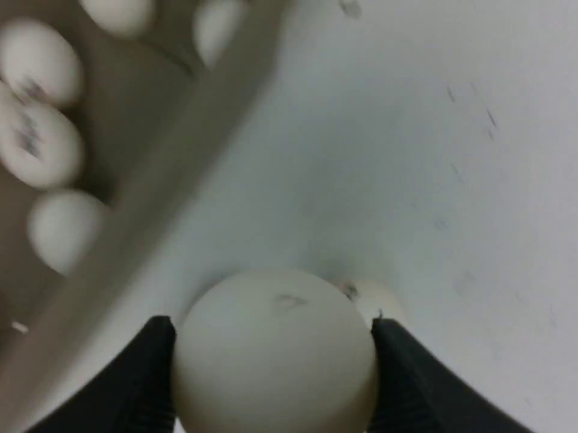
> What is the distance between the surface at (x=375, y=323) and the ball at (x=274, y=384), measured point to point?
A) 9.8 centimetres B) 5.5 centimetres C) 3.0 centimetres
C) 3.0 centimetres
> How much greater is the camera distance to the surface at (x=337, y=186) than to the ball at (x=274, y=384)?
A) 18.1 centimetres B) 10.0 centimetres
A) 18.1 centimetres
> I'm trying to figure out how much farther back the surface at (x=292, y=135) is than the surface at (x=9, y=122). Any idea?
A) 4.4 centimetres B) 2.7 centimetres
A) 4.4 centimetres
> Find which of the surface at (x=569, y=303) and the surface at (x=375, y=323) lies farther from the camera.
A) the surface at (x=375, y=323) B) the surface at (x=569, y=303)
B) the surface at (x=569, y=303)
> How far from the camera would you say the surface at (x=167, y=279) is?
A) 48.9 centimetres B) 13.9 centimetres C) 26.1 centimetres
C) 26.1 centimetres
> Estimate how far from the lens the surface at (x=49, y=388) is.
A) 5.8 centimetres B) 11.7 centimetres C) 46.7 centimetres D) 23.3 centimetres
D) 23.3 centimetres
